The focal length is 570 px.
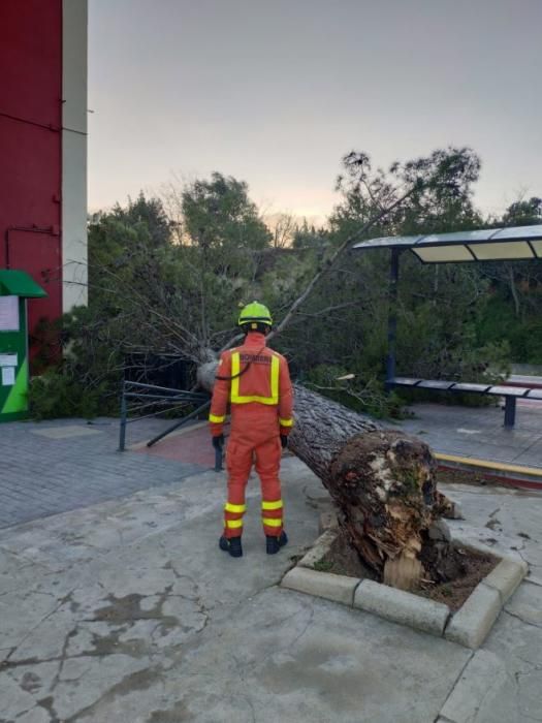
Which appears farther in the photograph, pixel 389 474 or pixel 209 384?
pixel 209 384

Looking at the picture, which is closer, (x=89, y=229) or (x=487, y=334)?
(x=89, y=229)

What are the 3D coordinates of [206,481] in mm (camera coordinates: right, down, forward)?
(-637, 1198, 5645)

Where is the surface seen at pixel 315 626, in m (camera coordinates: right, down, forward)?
(0.23, 1.38, 2.96)

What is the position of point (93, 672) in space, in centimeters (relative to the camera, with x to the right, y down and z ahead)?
(-80, 141, 256)

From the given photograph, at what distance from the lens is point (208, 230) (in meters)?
8.26

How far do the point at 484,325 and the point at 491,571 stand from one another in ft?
66.8

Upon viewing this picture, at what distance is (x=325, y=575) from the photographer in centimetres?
333

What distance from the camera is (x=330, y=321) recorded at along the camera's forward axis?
9445 millimetres

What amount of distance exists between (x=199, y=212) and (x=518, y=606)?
646 inches

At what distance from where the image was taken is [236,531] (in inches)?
151

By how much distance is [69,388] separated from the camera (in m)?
9.05

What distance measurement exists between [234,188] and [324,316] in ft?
57.6

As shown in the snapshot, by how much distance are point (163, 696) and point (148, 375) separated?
7.28m

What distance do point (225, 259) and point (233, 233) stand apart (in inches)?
374

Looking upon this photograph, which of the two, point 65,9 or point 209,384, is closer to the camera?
point 209,384

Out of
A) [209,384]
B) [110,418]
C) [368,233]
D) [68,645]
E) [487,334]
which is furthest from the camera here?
[487,334]

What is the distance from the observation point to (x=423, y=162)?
9.05m

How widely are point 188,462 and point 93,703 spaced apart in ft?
13.3

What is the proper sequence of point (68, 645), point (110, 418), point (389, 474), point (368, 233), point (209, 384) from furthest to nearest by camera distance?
1. point (368, 233)
2. point (110, 418)
3. point (209, 384)
4. point (389, 474)
5. point (68, 645)

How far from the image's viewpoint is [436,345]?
9.70 meters

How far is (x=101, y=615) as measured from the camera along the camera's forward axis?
3.08 metres

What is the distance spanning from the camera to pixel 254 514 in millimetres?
4707
